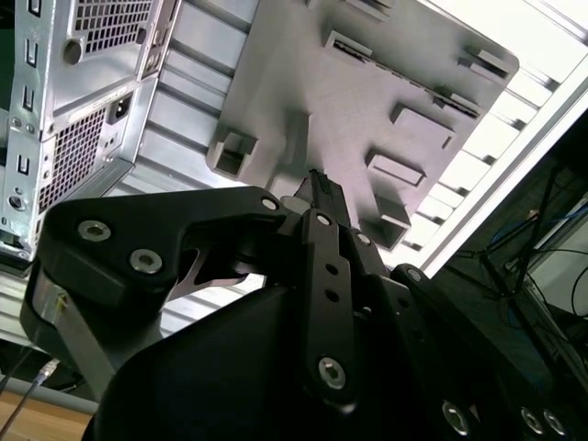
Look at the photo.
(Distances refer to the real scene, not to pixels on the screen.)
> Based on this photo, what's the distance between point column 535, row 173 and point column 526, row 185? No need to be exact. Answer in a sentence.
Between point column 535, row 173 and point column 526, row 185, the distance is 48 mm.
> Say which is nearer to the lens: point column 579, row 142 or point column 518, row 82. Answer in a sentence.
Between point column 518, row 82 and point column 579, row 142, the nearer to the camera turns out to be point column 518, row 82.
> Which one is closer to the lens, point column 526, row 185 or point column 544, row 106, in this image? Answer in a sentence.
Point column 526, row 185 and point column 544, row 106 differ in depth, and the closer of them is point column 544, row 106.
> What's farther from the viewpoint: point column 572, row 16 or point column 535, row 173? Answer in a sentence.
Of point column 572, row 16 and point column 535, row 173, the one farther from the camera is point column 535, row 173.
